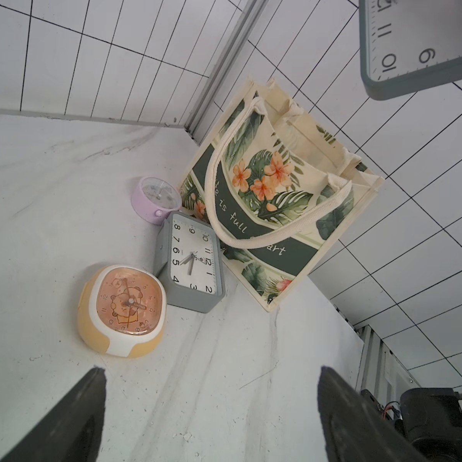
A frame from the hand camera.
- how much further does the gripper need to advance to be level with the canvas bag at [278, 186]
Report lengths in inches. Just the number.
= 11
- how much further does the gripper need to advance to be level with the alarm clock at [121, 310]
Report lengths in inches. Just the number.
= 6
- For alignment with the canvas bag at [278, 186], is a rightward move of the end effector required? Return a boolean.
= True
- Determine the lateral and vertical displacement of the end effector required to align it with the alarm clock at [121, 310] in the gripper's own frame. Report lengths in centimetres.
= left: 9, down: 11
